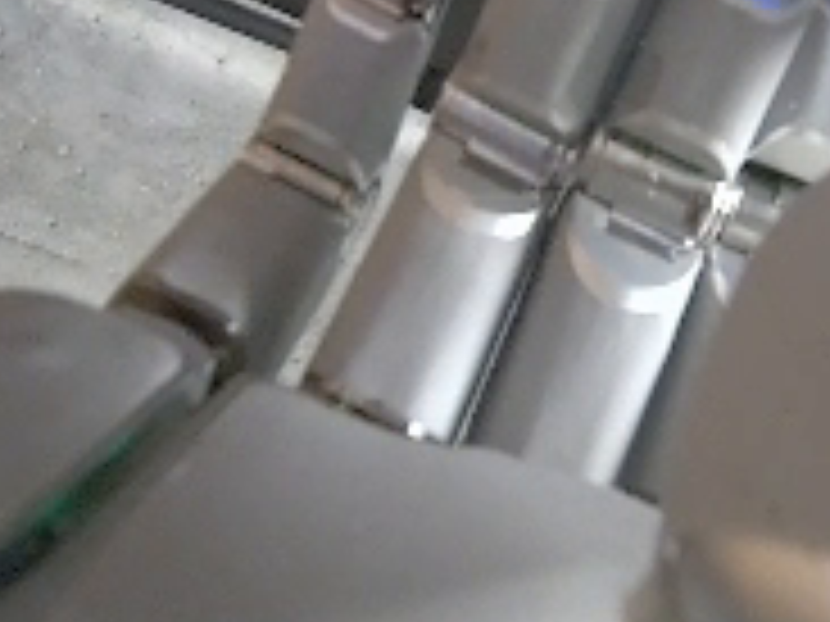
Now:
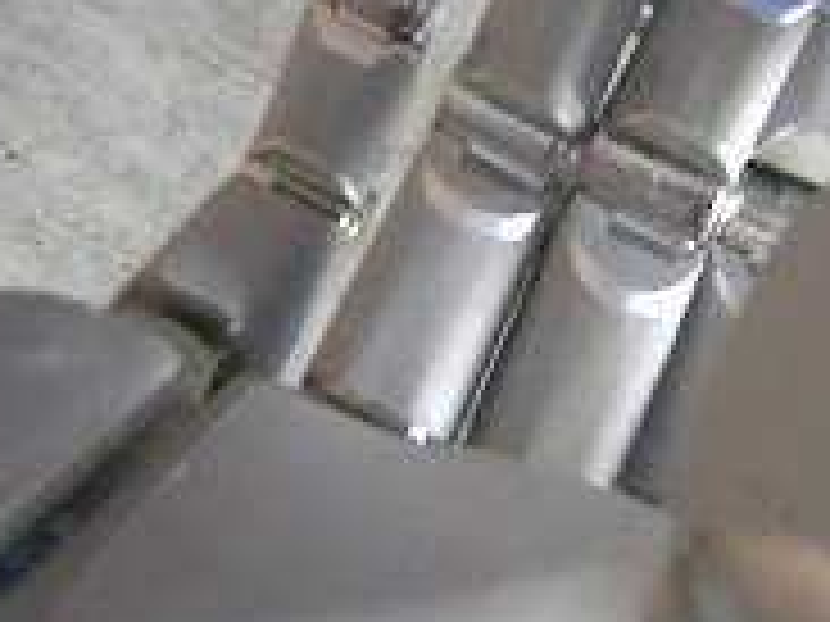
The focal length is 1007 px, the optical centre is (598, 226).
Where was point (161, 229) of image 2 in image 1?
hidden
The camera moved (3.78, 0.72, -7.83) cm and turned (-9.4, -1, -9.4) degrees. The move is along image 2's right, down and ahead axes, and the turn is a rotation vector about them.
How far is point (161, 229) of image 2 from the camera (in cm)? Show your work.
Match in image 1: hidden, so can't triangulate
Depth ~ 61.2 cm
